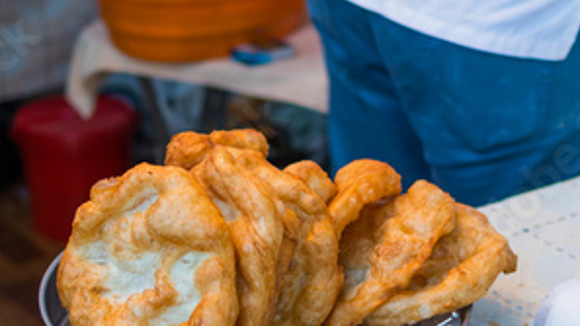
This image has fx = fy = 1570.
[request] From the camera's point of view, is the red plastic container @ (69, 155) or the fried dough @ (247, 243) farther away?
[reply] the red plastic container
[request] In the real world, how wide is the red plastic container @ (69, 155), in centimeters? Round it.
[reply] roughly 28 centimeters
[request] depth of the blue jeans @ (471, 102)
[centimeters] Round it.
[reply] roughly 171 centimeters
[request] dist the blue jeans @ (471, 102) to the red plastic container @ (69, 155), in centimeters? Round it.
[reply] roughly 136 centimeters
